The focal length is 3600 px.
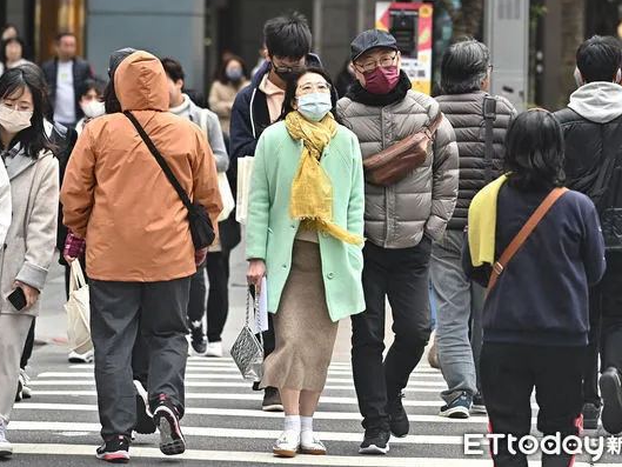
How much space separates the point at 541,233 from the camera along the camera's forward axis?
14.0 m

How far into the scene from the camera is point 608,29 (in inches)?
2328

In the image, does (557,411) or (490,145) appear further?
(490,145)

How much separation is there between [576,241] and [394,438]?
184 inches

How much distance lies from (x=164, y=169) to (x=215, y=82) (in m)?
24.7

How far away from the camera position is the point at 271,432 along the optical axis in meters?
18.8

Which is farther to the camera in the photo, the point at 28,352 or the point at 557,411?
the point at 28,352

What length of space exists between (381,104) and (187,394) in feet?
15.3

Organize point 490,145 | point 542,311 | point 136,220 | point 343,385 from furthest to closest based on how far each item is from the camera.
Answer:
1. point 343,385
2. point 490,145
3. point 136,220
4. point 542,311

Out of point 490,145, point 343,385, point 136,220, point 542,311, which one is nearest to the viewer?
point 542,311

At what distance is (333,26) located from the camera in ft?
180

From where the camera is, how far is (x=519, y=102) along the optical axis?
3440 cm

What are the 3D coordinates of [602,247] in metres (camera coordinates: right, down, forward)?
(1.16, 0.06, 14.27)

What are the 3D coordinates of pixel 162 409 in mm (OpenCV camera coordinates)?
(-682, 812, 16581)

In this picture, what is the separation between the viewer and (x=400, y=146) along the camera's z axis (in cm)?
1762

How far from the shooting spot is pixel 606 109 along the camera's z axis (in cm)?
1843

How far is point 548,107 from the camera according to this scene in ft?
190

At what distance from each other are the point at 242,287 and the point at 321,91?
17.4 m

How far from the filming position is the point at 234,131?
2085cm

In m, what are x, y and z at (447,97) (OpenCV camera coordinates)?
(0.76, -0.76, 20.00)

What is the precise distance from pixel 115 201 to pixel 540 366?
124 inches

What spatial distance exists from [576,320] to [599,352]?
523cm

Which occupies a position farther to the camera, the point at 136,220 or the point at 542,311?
the point at 136,220
